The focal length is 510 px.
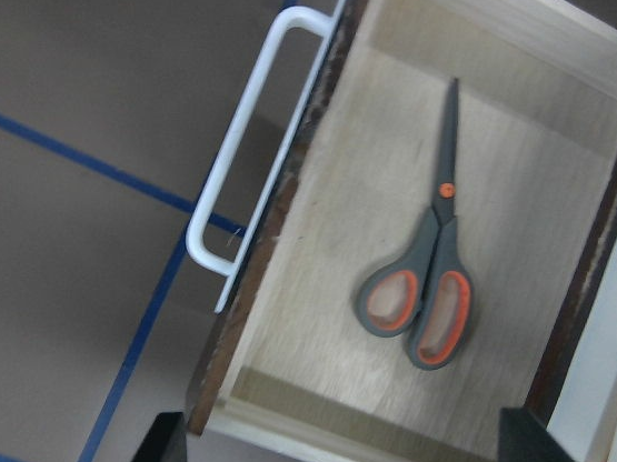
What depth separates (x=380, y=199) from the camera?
0.346 meters

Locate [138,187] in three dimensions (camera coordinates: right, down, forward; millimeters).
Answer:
(-139, -36, 418)

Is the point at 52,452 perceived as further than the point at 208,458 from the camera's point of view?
No

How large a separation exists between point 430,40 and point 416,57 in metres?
0.017

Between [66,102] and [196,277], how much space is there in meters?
0.173

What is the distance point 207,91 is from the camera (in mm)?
435

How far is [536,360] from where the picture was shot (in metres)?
0.367

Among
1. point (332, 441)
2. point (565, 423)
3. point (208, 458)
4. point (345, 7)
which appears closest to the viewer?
point (565, 423)

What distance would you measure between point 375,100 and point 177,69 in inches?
7.09

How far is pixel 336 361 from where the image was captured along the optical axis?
0.334 metres

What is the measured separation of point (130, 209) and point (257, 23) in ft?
0.636

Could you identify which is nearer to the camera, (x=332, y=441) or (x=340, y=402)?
(x=332, y=441)

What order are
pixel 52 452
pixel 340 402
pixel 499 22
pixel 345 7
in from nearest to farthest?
pixel 345 7 → pixel 340 402 → pixel 499 22 → pixel 52 452

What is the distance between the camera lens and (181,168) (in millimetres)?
428

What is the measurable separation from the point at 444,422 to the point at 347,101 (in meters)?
0.227

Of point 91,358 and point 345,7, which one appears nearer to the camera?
point 345,7

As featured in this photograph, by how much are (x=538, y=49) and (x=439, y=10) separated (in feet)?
0.254

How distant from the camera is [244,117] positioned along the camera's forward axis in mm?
294

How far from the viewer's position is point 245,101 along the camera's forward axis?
0.963 ft

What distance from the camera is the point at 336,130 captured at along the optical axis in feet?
1.121

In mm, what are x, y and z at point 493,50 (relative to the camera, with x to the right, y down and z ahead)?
(132, -129, 370)

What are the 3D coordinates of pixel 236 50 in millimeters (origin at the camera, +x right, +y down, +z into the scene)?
(-62, -156, 443)

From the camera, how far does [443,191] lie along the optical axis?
1.143 feet
